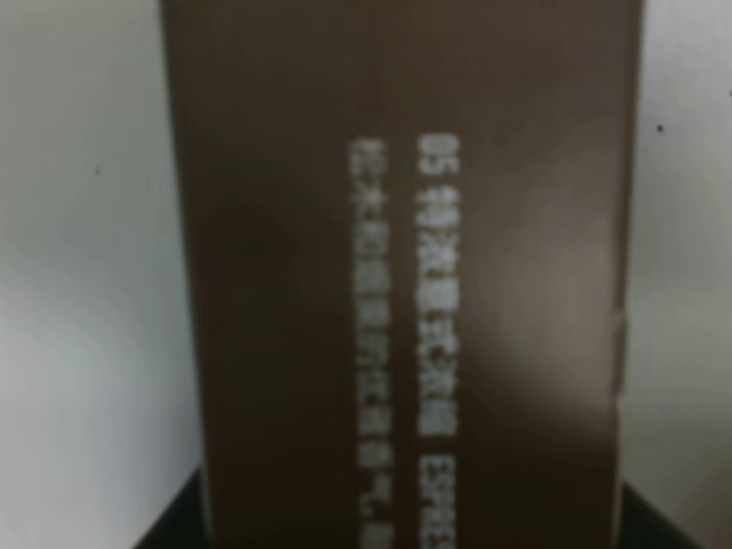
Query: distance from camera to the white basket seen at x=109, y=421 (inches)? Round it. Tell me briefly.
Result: The camera can't see the white basket from here.
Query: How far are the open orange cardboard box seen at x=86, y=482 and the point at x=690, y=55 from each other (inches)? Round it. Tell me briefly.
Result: I can't answer that: there isn't an open orange cardboard box in the photo.
